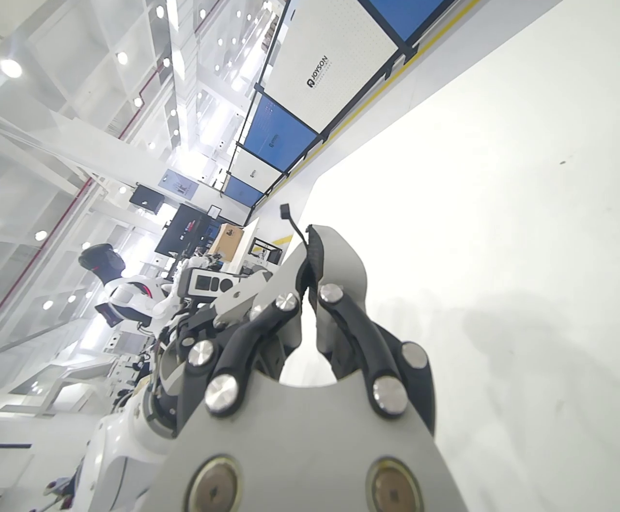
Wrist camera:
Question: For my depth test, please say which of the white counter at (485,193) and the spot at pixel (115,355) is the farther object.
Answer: The spot at pixel (115,355)

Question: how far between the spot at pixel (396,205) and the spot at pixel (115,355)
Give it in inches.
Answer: 207.2 inches

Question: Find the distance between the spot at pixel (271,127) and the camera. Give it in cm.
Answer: 298.4 centimeters

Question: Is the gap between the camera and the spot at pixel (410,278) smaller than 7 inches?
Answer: No

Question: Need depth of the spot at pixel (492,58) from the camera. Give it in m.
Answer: 0.283 meters

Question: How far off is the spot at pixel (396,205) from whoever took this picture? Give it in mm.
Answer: 327 millimeters

